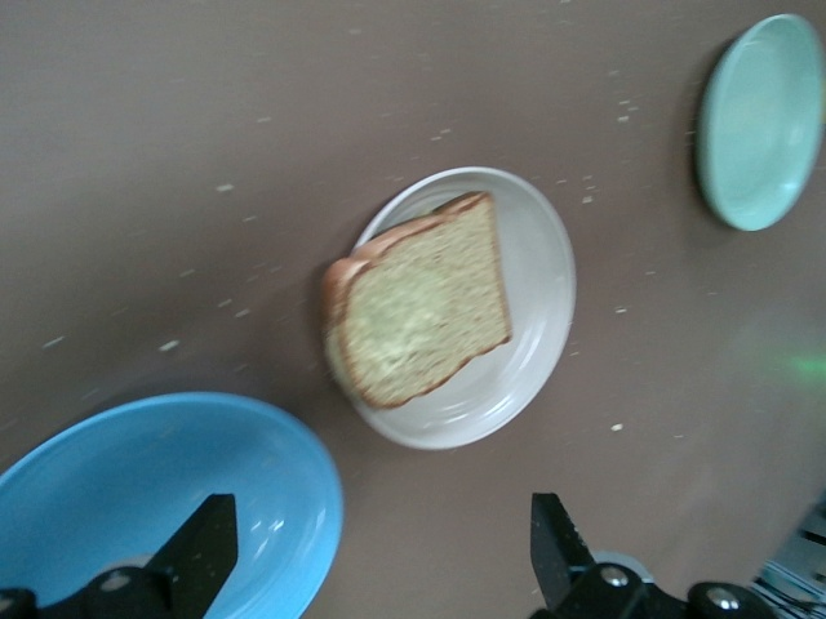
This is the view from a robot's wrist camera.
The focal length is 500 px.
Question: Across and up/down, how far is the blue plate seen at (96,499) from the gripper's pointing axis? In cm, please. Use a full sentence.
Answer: To center the blue plate seen at (96,499) on the tool axis, the gripper moves 16.5 cm to the left and 4.8 cm down.

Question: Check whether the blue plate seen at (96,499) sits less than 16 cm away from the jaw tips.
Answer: No

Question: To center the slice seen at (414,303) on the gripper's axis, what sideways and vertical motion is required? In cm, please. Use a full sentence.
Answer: Centering the claw on the slice seen at (414,303) means moving it 0.8 cm to the right and 5.6 cm up.

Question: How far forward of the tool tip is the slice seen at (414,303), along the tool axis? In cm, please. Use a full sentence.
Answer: Ignoring sideways offset, the slice seen at (414,303) is ahead of the fingertips along the gripper's pointing direction by 15.5 cm.

